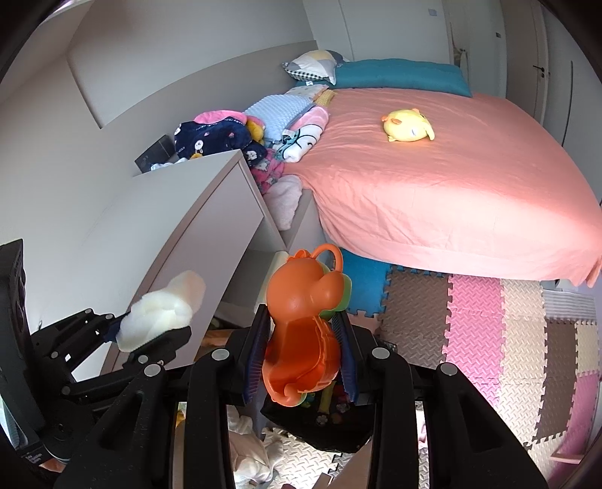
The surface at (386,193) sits 0.695 m from the camera.
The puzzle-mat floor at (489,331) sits 0.662 m from the camera.
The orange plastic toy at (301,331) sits 0.096 m from the camera.
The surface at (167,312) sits 0.129 m from the camera.
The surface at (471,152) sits 0.651 m from the camera.
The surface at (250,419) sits 0.694 m from the camera.
